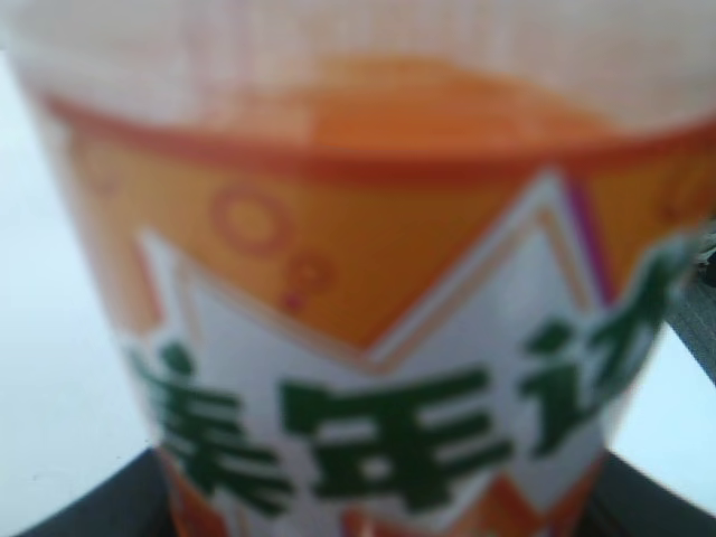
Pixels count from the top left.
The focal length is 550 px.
| sensor-to-spot at (103, 461) distance (centimetres) | 15.9 |
| sensor-to-spot at (680, 375) distance (centimetres) | 18.1 |
| sensor-to-spot at (38, 314) distance (centimetres) | 20.7 |
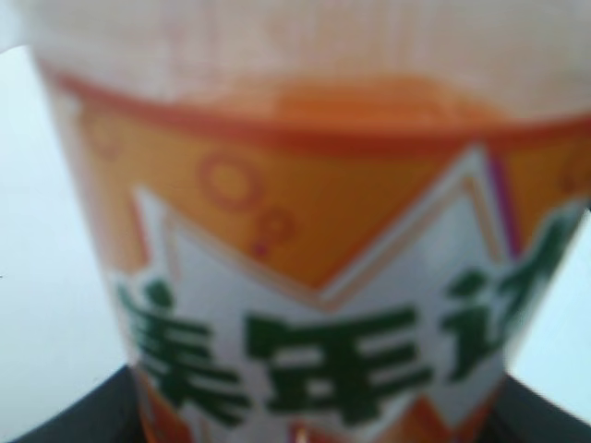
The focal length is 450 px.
| sensor-to-spot at (578, 333) distance (centimetres) | 19.9 |
| sensor-to-spot at (538, 358) distance (centimetres) | 19.1 |
| sensor-to-spot at (42, 365) distance (centimetres) | 17.1 |
